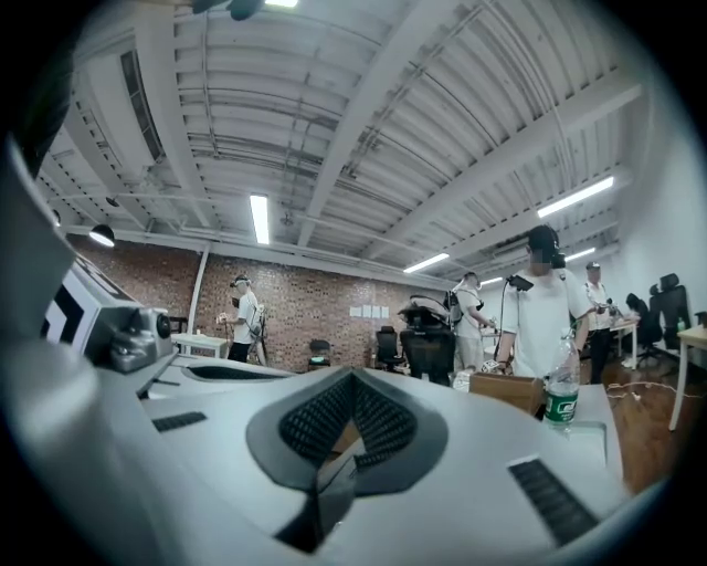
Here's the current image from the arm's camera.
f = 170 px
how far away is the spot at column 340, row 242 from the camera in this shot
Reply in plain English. In this image, the depth of the spot at column 340, row 242 is roughly 3.69 meters.
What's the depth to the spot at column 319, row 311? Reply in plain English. The camera is separated from the spot at column 319, row 311 by 3.53 meters.
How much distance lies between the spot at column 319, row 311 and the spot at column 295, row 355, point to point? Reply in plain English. In the real scene, the spot at column 319, row 311 and the spot at column 295, row 355 are separated by 1.05 meters, point to point.
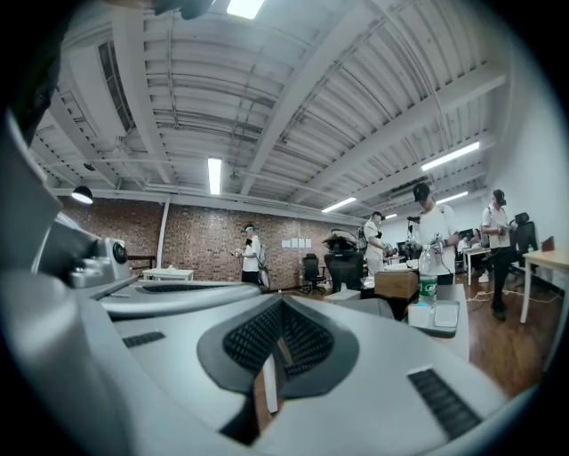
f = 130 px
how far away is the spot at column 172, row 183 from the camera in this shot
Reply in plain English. In this image, the depth of the spot at column 172, row 183 is roughly 2.61 meters.
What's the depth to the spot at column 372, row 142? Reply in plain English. The camera is separated from the spot at column 372, row 142 by 1.82 meters.
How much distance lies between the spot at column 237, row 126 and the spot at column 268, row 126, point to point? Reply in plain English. In the real scene, the spot at column 237, row 126 and the spot at column 268, row 126 are separated by 0.59 meters, point to point.
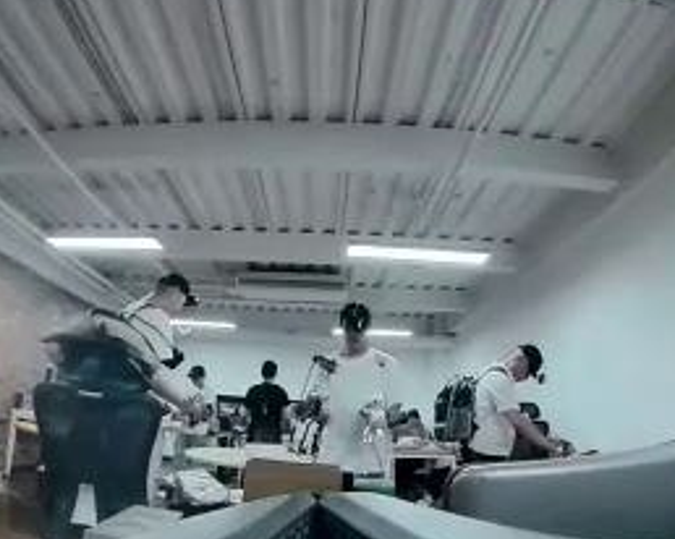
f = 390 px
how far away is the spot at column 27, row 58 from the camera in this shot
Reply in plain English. In this image, the depth of the spot at column 27, row 58 is roughly 1.97 meters.
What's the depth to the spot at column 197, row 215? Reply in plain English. The camera is separated from the spot at column 197, row 215 by 4.10 meters.
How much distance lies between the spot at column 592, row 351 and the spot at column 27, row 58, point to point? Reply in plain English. In the real scene, the spot at column 592, row 351 and the spot at column 27, row 58 are separated by 4.89 meters, point to point.
